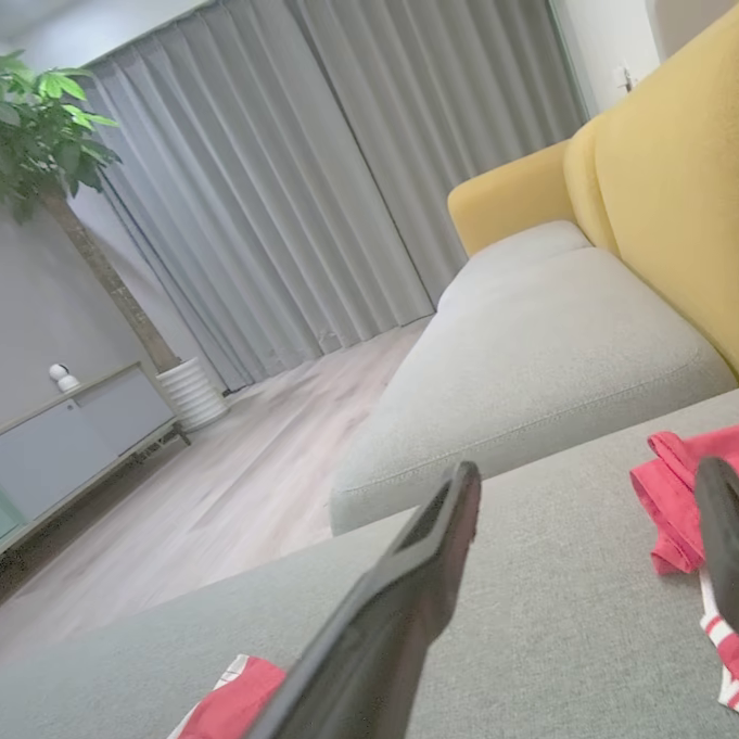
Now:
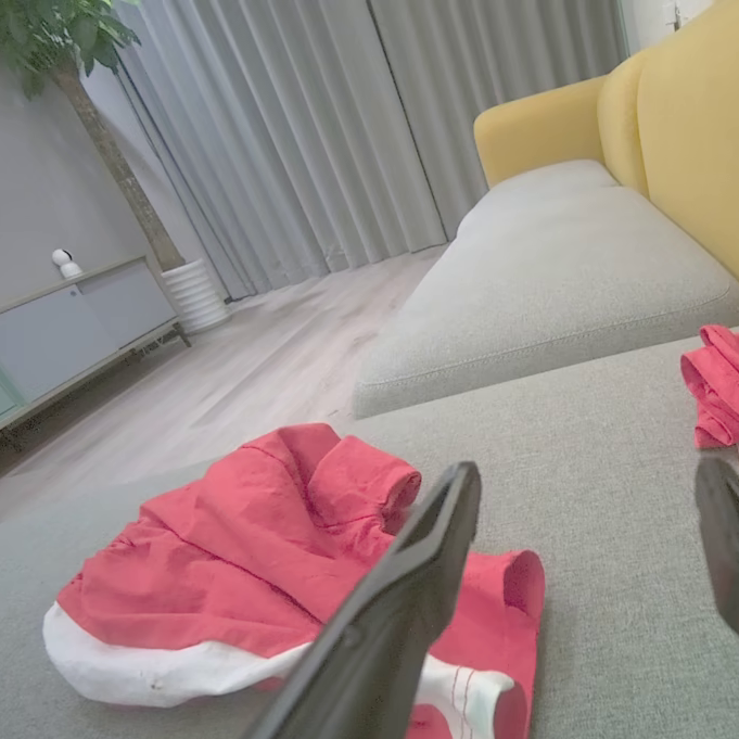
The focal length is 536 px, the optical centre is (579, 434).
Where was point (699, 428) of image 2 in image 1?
[655, 553]
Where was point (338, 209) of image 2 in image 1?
[325, 294]
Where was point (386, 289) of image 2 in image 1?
[378, 366]
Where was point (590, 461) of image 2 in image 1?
[546, 596]
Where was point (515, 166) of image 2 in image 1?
[491, 235]
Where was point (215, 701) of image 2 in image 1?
out of view
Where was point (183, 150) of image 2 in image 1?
[172, 254]
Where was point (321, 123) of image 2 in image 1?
[302, 214]
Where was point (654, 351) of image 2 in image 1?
[619, 439]
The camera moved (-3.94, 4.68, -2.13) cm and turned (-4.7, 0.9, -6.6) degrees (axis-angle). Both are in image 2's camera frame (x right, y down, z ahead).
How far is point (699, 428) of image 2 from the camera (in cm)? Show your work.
Match in image 1: (655, 553)
Lens distortion: small
Corrected for the turn = (655, 553) rotated by (4.7, -0.9, 6.6) degrees = (634, 515)
Parallax in y = 515 - 428 = 87 px
Pixels from centre = 515 - 434 = 81 px
Depth = (focal length · move down - pixels from centre · move ahead) / parallax = (536 · 4.68 - 81 · (-2.13)) / 87 = (2508.48 - (-172.53)) / 87 = 2681.01 / 87 = 30.8 cm
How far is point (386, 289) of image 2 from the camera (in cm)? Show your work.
Match in image 1: (378, 366)
Lens distortion: small
Corrected for the turn = (378, 366) rotated by (4.7, -0.9, 6.6) degrees = (377, 296)
Parallax in x = 377 - 386 = -9 px, too small to triangulate
Depth ≈ 284.9 cm
